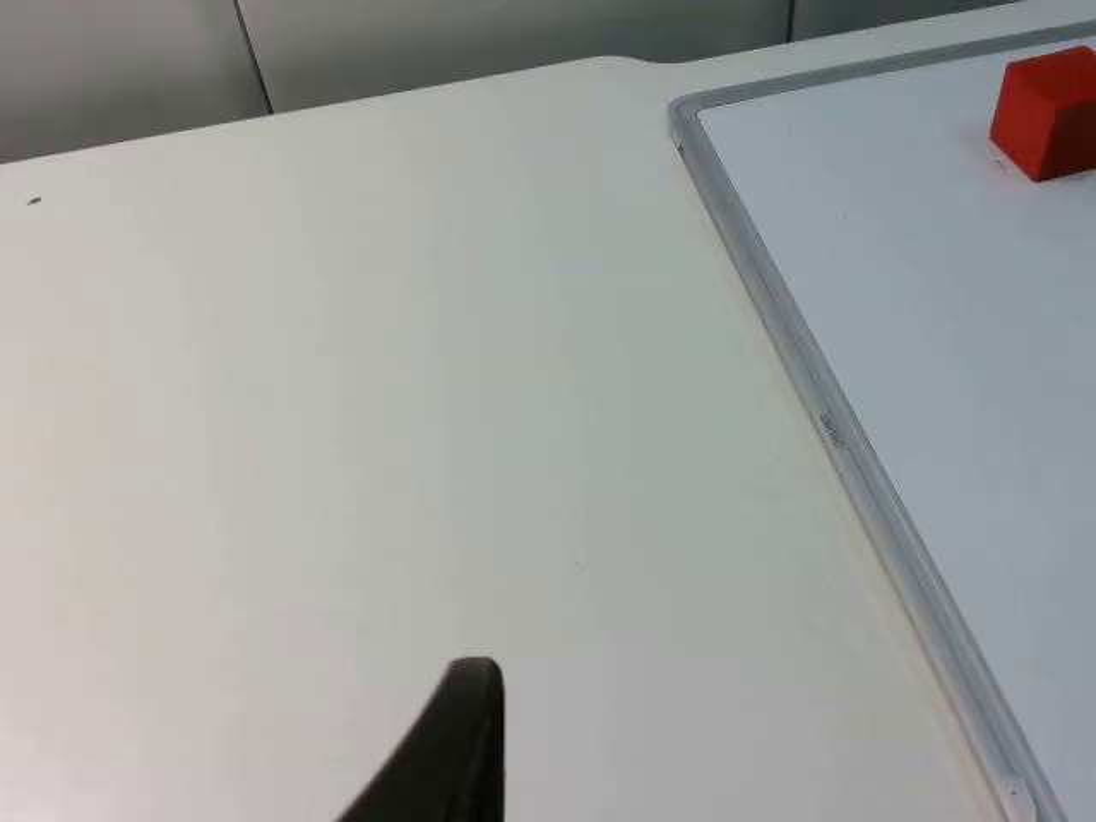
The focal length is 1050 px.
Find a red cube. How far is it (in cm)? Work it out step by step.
Location: (1045, 120)
Edges: (1042, 55), (1042, 178)
Apparent size = 178 - 55 = 123 px
True size ≈ 6.8 cm
Distance = focal length * true size / apparent size = 1050 * 6.8 / 123 = 58.0 cm
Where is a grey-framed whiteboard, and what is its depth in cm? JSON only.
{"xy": [918, 278], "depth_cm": 55.9}
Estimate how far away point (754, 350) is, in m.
0.540
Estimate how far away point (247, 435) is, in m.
0.530
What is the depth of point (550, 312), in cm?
57.3
